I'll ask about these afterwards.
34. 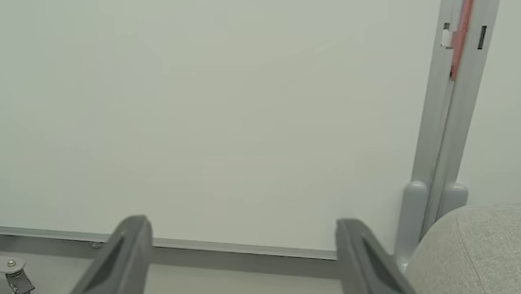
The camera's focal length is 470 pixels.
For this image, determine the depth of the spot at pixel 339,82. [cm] 79.2 centimeters
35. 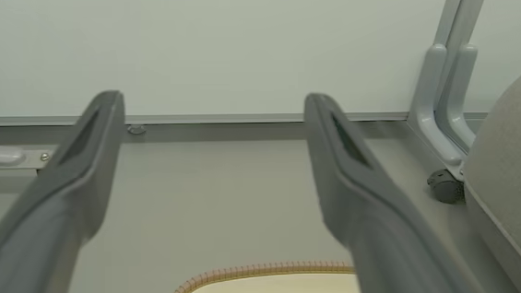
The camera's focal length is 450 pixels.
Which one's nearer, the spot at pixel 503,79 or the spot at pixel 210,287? the spot at pixel 210,287
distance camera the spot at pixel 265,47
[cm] 84.0 centimeters
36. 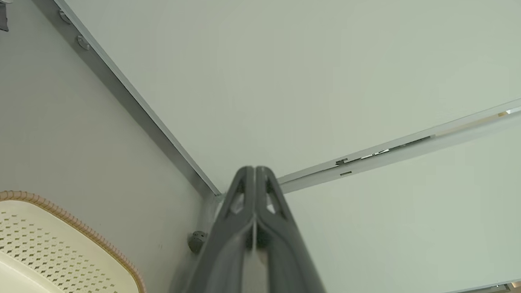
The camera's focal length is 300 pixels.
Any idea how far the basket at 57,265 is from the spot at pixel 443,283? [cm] 145.9 centimeters
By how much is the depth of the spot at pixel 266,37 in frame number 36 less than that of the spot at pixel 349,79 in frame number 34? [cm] 12.3 centimeters
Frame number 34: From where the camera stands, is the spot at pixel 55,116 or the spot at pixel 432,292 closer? the spot at pixel 432,292
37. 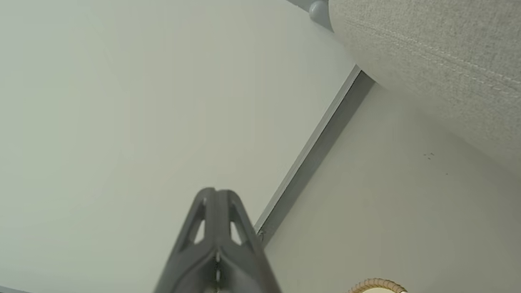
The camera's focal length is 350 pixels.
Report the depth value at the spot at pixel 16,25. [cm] 62.6 centimeters
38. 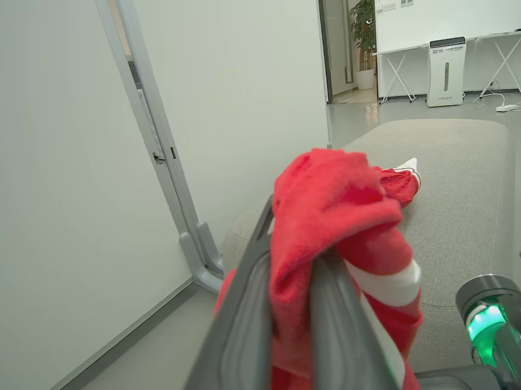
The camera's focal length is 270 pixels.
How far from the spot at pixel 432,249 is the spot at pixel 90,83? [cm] 77.8 centimeters
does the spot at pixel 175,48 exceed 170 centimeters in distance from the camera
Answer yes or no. no
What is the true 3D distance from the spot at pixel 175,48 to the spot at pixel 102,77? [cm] 22.3 centimeters
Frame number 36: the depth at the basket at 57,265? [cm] 44.3 centimeters
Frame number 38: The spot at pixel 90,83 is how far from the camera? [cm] 61.8 centimeters
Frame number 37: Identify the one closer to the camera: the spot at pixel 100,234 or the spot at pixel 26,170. the spot at pixel 26,170
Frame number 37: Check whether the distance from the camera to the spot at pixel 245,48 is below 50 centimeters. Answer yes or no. no
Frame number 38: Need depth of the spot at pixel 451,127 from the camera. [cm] 94.4 centimeters
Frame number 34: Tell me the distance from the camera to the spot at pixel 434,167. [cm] 82.5 centimeters
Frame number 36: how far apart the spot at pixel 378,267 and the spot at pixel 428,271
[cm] 20.9 centimeters
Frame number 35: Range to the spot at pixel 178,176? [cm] 86.9 centimeters
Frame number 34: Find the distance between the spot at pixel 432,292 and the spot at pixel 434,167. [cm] 39.6 centimeters
